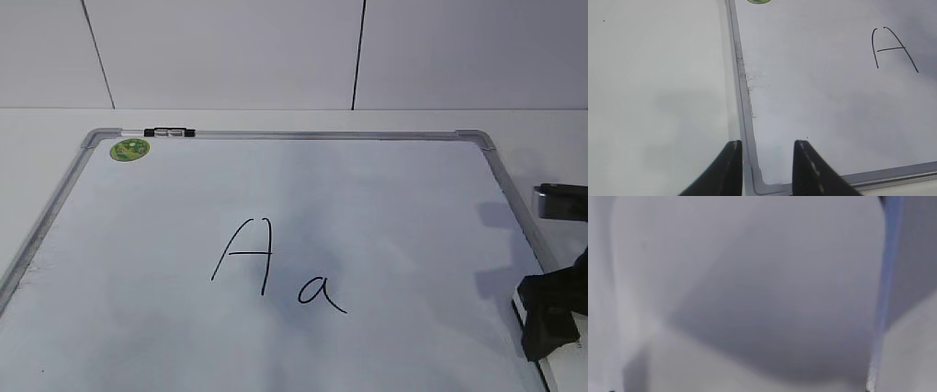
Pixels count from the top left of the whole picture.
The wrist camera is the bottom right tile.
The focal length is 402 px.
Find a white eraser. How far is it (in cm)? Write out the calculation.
Pixel: (745, 354)
Endpoints: (622, 351), (870, 351)
Apparent size = 870 - 622 = 248 px
Physical size ~ 6.0 cm
Depth = focal length * physical size / apparent size = 402 * 6.0 / 248 = 9.7 cm
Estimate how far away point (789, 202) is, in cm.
8.4
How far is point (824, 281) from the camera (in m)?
0.089
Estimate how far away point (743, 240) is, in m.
0.088
